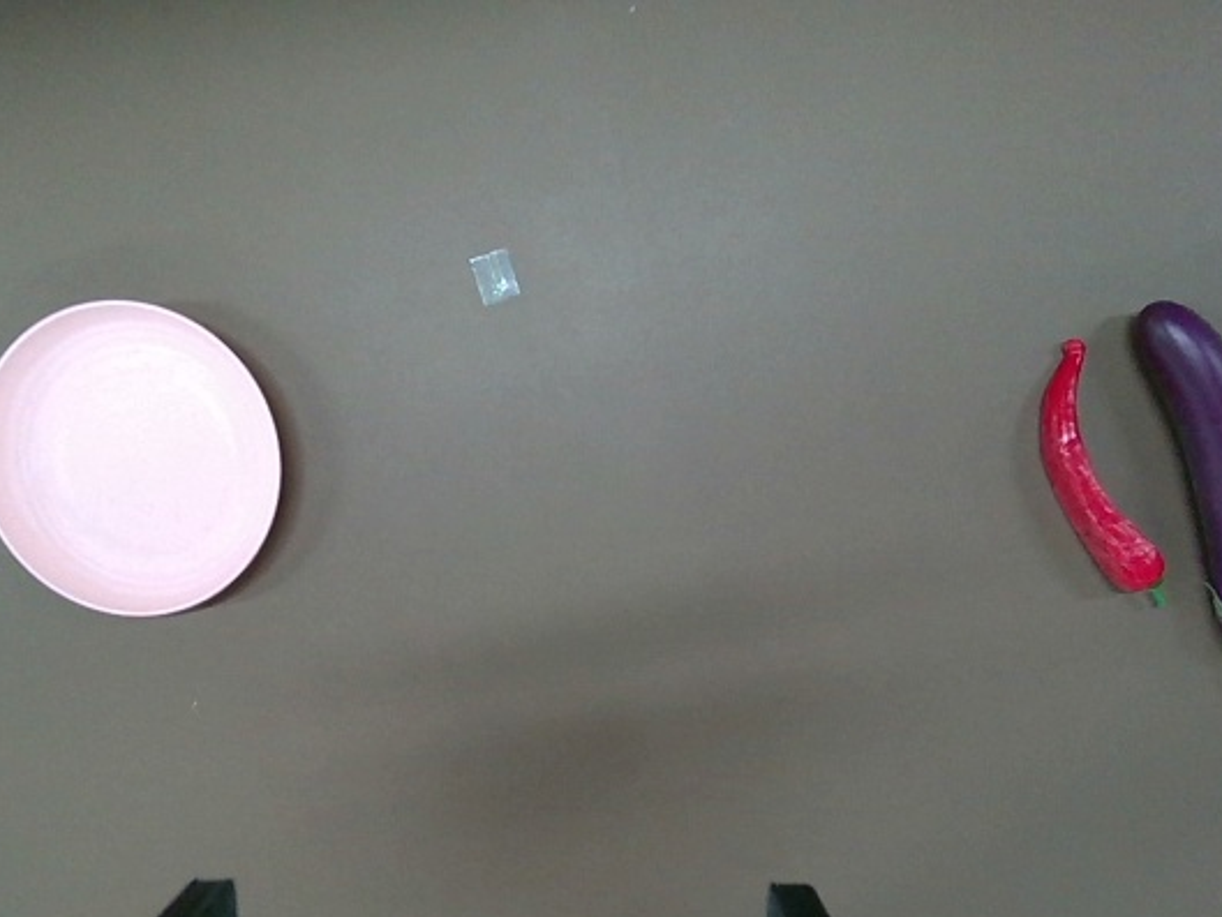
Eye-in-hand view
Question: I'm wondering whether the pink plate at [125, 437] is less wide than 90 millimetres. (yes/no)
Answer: no

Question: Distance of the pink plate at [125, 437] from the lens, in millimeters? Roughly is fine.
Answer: 575

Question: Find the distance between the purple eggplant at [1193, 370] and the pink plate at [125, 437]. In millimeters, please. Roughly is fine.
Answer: 650

